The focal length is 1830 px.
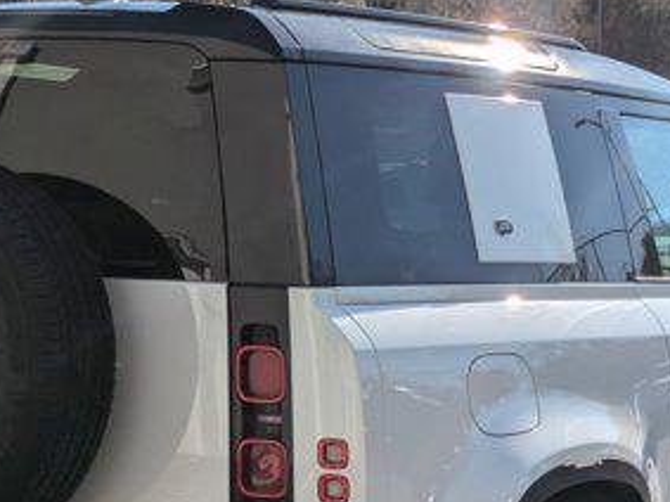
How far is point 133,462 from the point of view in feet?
12.6

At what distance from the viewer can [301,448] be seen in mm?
3672

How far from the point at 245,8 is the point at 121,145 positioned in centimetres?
40

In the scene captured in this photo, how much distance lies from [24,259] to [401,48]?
3.46 ft

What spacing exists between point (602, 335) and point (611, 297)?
202mm

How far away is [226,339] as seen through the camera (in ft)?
12.4

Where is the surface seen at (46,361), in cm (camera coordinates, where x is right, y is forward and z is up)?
(-58, 365, -22)

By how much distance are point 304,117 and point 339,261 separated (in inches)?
12.7

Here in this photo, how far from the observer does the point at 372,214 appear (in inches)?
154

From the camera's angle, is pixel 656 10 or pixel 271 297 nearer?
pixel 271 297

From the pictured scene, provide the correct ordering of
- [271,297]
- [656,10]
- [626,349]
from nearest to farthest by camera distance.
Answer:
[271,297] < [626,349] < [656,10]

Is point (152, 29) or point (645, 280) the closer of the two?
point (152, 29)

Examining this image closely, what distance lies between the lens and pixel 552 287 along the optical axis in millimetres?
4328

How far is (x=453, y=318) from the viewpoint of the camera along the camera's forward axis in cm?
395

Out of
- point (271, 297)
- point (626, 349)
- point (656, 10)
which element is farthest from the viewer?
point (656, 10)

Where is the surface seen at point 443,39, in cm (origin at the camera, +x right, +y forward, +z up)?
(27, 446, 52)

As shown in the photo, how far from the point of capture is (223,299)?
149 inches

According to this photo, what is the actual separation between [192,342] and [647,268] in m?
1.50

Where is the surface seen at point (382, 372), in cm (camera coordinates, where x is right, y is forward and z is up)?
(10, 369, -25)

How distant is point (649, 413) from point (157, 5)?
5.11ft

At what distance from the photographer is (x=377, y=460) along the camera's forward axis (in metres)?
3.66

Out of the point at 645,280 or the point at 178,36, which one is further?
the point at 645,280

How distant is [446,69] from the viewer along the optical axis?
4.31 metres
